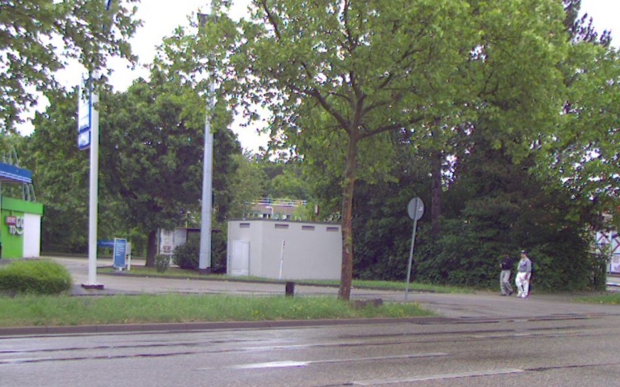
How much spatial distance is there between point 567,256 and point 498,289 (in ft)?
20.3

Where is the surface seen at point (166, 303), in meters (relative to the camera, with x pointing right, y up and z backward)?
(-3.38, -2.47, -15.95)

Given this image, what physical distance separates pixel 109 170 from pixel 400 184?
14730 millimetres

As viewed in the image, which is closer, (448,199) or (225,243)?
(225,243)

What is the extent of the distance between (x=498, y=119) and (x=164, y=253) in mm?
18726

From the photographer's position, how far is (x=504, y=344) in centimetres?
1303

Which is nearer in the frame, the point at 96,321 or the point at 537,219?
the point at 96,321

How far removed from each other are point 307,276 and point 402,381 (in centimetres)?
2061

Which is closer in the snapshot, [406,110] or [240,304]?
[240,304]

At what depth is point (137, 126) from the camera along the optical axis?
32.9m

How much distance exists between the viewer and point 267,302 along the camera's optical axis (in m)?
17.0

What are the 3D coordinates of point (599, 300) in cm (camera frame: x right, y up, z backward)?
(1054, -383, -2706)

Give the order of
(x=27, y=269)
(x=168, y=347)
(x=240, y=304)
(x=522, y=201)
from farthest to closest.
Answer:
(x=522, y=201) → (x=27, y=269) → (x=240, y=304) → (x=168, y=347)

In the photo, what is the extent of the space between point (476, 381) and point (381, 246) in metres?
29.1

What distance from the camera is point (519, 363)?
1068 centimetres

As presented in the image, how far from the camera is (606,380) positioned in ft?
30.9

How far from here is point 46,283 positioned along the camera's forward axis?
744 inches

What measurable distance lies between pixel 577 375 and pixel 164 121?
84.4 feet

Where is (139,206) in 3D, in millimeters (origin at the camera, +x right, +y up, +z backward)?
(-8590, -591, -34538)

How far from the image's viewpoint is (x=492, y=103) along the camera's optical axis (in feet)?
60.9

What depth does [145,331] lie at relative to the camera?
14025 mm

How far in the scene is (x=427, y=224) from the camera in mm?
36282

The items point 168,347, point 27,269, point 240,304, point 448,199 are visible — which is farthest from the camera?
point 448,199
